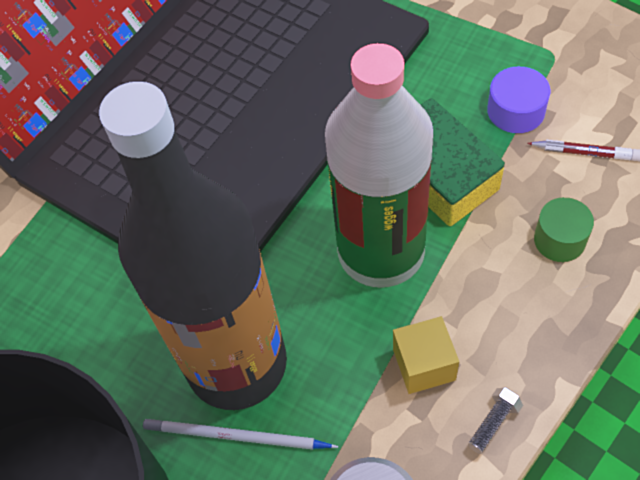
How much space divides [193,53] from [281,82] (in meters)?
0.088

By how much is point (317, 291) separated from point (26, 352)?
22.6 centimetres

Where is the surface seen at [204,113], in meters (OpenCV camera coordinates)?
(-0.099, -0.108, 0.754)

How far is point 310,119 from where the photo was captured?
2.443 ft

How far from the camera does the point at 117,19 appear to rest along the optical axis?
2.565ft

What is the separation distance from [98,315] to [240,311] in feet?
0.685

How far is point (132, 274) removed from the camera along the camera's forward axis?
0.479 m

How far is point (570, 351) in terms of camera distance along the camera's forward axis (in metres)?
0.641

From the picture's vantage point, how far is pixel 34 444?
2.065ft

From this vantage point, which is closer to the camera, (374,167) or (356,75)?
(356,75)

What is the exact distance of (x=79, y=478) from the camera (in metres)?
0.615

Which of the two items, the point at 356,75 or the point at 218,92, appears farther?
the point at 218,92

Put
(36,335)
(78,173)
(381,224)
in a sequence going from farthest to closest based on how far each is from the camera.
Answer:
(78,173), (36,335), (381,224)

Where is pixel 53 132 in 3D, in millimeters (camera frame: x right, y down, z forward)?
(-228, -92, 755)

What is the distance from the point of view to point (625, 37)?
0.782 meters

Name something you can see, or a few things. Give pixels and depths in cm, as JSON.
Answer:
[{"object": "cylinder", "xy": [563, 229], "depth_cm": 65.7}, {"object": "bolt", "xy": [495, 418], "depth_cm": 60.7}]

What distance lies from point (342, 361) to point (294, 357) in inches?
1.40

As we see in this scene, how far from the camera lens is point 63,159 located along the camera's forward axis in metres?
0.741
